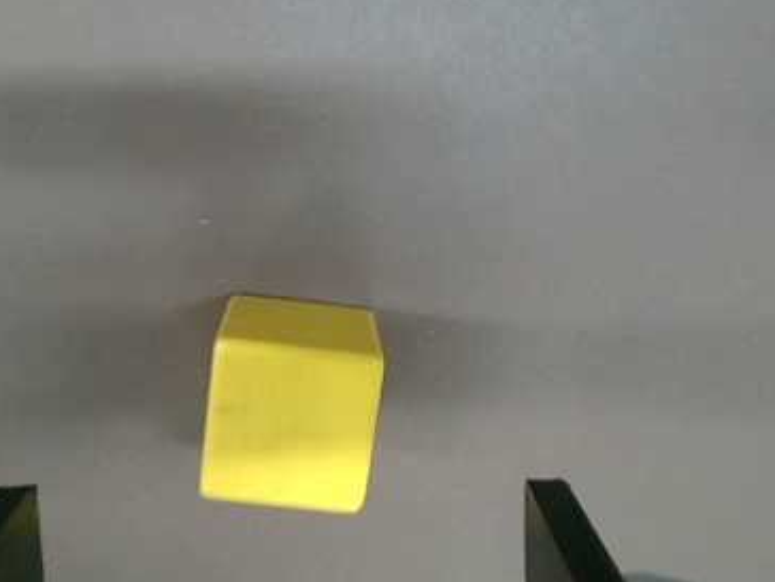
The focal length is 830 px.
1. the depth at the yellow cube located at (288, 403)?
238 mm
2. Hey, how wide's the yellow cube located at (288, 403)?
50 mm
